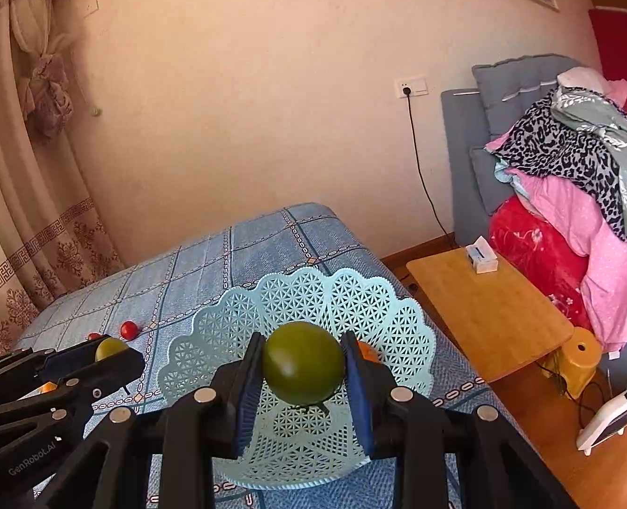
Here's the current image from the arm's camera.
**For this image, is the camera closer to pixel (449, 275) or not, when compared with pixel (467, 102)?
[A] No
[B] Yes**
B

**For this image, is the camera closer to pixel (528, 403) or not, when compared with pixel (160, 134)?
[A] Yes
[B] No**
A

**For this image, is the camera closer to pixel (118, 174) or not, when compared with pixel (493, 211)?
[A] Yes
[B] No**
A

**Not the pixel distance, the real one: how far is pixel (160, 134) from pixel (528, 403)?
[A] 1729 millimeters
[B] 1085 millimeters
[C] 427 millimeters
[D] 681 millimeters**
A

